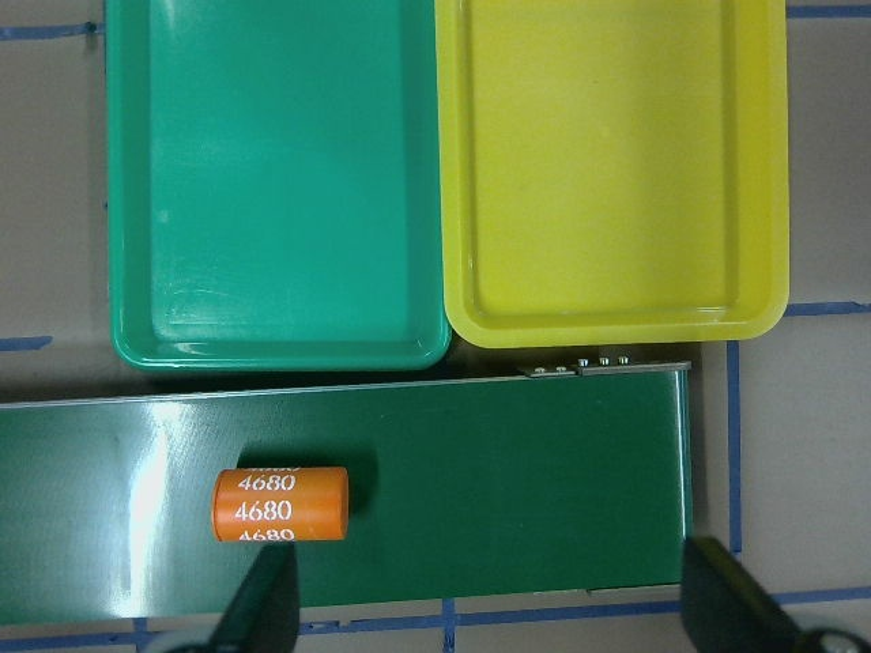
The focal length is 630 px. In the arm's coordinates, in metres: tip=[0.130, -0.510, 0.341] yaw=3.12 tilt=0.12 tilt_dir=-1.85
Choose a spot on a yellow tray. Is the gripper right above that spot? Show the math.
Yellow tray: pixel (615, 184)
Going straight down, the gripper lands at: (445, 420)
Offset right in the picture ≈ 0.142 m
Offset up in the picture ≈ 0.178 m
Picture right, in the arm's axes = (cos(yaw), sin(yaw)) = (cos(3.12), sin(3.12)) = (-1.000, 0.022)
Picture up, in the arm's axes = (-sin(yaw), cos(yaw)) = (-0.022, -1.000)
Move = offset right × picture right + offset up × picture up = 0.142 × (-1.000, 0.022) + 0.178 × (-0.022, -1.000) = (-0.146, -0.175) m
New position = tip + move = (0.130, -0.510) + (-0.146, -0.175) = (-0.016, -0.685) m
Distance to move = √((-0.146)² + (-0.175)²) = 0.228 m
Lined up (within 0.02 m)? 0.228 ≥ 0.02, so no
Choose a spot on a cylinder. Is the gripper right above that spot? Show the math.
Cylinder: pixel (276, 504)
Going straight down, the gripper lands at: (445, 420)
Offset right in the picture ≈ -0.112 m
Offset up in the picture ≈ -0.049 m
Picture right, in the arm's axes = (cos(yaw), sin(yaw)) = (cos(3.12), sin(3.12)) = (-1.000, 0.022)
Picture up, in the arm's axes = (-sin(yaw), cos(yaw)) = (-0.022, -1.000)
Move = offset right × picture right + offset up × picture up = -0.112 × (-1.000, 0.022) + (-0.049) × (-0.022, -1.000) = (0.113, 0.047) m
New position = tip + move = (0.130, -0.510) + (0.113, 0.047) = (0.243, -0.463) m
Distance to move = √(0.113² + 0.047²) = 0.122 m
Lined up (within 0.02 m)? 0.122 ≥ 0.02, so no
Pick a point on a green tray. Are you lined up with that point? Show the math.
Green tray: pixel (276, 241)
Going straight down, the gripper lands at: (445, 420)
Offset right in the picture ≈ -0.128 m
Offset up in the picture ≈ 0.135 m
Picture right, in the arm's axes = (cos(yaw), sin(yaw)) = (cos(3.12), sin(3.12)) = (-1.000, 0.022)
Picture up, in the arm's axes = (-sin(yaw), cos(yaw)) = (-0.022, -1.000)
Move = offset right × picture right + offset up × picture up = -0.128 × (-1.000, 0.022) + 0.135 × (-0.022, -1.000) = (0.125, -0.138) m
New position = tip + move = (0.130, -0.510) + (0.125, -0.138) = (0.255, -0.648) m
Distance to move = √(0.125² + (-0.138)²) = 0.186 m
Lined up (within 0.02 m)? 0.186 ≥ 0.02, so no
